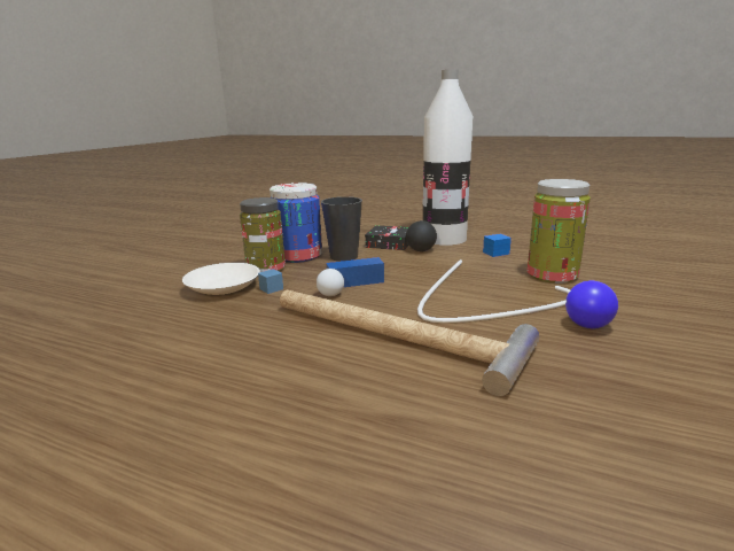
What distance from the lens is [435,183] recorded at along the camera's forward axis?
859 millimetres

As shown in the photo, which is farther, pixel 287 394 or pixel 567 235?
pixel 567 235

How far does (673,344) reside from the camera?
0.515 meters

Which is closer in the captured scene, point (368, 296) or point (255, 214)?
point (368, 296)

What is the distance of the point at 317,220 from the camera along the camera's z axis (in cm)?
81.0

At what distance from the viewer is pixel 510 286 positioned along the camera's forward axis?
2.256ft

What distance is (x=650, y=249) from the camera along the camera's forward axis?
2.736 ft

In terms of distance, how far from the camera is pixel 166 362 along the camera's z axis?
0.508 m

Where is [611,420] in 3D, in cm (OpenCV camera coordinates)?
(21.0, 12.4, 39.8)

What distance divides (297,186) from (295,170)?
46.99 inches

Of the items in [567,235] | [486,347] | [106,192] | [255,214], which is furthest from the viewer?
[106,192]

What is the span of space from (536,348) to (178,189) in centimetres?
138.6

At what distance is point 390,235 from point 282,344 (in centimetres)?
38.8

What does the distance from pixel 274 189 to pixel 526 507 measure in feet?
2.018

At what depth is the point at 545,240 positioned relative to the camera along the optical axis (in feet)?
2.220

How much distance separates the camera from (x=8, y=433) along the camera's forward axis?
40.2 centimetres

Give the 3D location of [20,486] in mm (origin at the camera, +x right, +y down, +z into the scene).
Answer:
(-258, 157, 345)
